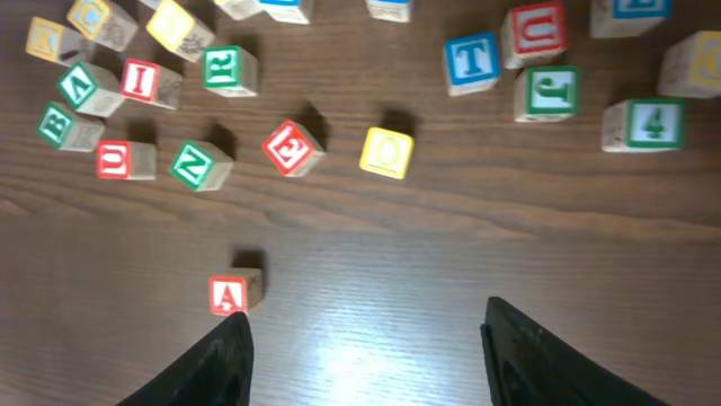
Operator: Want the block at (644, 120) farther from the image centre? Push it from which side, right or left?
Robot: Left.
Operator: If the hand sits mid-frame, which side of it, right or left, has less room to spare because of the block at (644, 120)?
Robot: Right.
